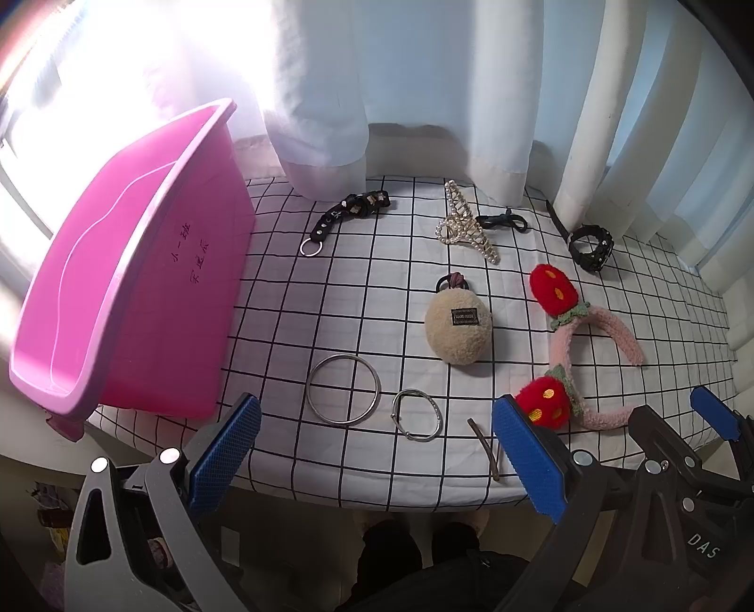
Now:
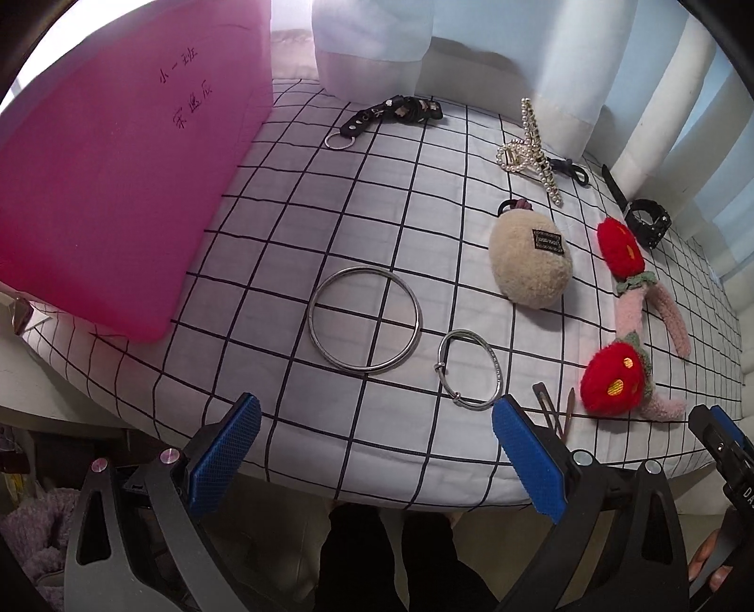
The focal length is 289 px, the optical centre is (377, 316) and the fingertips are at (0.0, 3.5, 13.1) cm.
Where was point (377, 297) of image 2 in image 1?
[349, 375]
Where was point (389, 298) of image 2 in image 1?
[357, 374]
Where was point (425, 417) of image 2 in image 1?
[388, 449]
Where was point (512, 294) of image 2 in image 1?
[443, 358]
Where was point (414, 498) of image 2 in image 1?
[389, 502]
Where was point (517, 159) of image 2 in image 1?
[453, 232]
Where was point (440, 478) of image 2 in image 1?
[404, 487]
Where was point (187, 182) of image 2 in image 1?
[209, 313]
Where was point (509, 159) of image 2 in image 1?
[448, 232]
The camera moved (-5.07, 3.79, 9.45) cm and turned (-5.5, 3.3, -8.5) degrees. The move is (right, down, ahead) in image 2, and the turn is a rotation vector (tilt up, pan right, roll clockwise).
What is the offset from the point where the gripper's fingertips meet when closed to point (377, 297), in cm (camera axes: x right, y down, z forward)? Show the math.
In image 1: (349, 375)
Lens distortion: small
With the camera's turn undone = (349, 375) rotated by (5.5, -3.3, 8.5) degrees = (326, 341)
Shift in x = 326 - 377 = -51 px
Pixels from centre = 326 - 377 = -51 px
Depth = (focal length * move right - pixels from centre * move ahead) / shift = (289 * (-5.07) - (-51) * 9.45) / (-51) = (-1465.23 - (-481.95)) / (-51) = -983.28 / (-51) = 19.3 cm
Right of the camera = (x - centre x) * depth / focal length = (377 - 377) * 19.3 / 289 = 0.0 cm
Down from the camera = (y - centre y) * depth / focal length = (297 - 316) * 19.3 / 289 = -1.3 cm
From the fingertips = (right, down, depth) - fingertips = (0.0, -1.3, 19.3) - (0.0, 3.5, 13.1) = (0.0, -4.8, 6.2) cm
Between the fingers? no
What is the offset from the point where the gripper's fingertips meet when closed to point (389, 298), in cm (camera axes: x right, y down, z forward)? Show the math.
In image 1: (357, 374)
Lens distortion: small
With the camera's turn undone = (357, 374) rotated by (5.5, -3.3, 8.5) degrees = (334, 341)
Shift in x = 334 - 389 = -55 px
Pixels from centre = 334 - 377 = -43 px
Depth = (focal length * move right - pixels from centre * move ahead) / shift = (289 * (-5.07) - (-43) * 9.45) / (-55) = (-1465.23 - (-406.35)) / (-55) = -1058.88 / (-55) = 19.3 cm
Right of the camera = (x - centre x) * depth / focal length = (389 - 377) * 19.3 / 289 = 0.8 cm
Down from the camera = (y - centre y) * depth / focal length = (298 - 316) * 19.3 / 289 = -1.2 cm
From the fingertips = (right, down, depth) - fingertips = (0.8, -1.2, 19.3) - (0.0, 3.5, 13.1) = (0.8, -4.7, 6.2) cm
Between the fingers? no
